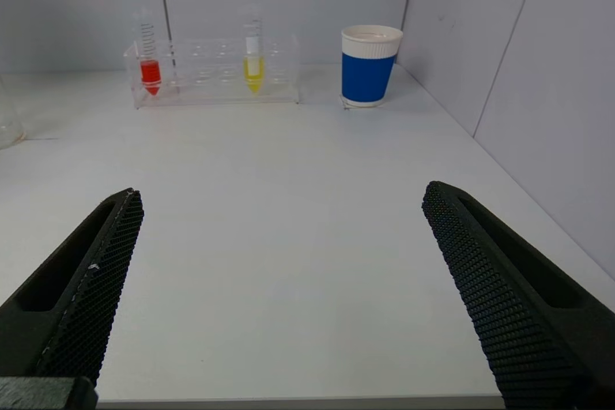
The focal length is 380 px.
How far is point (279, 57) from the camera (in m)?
0.59
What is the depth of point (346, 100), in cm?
52.1
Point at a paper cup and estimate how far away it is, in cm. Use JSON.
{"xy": [370, 41], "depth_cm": 45.6}
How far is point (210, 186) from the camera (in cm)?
38.1
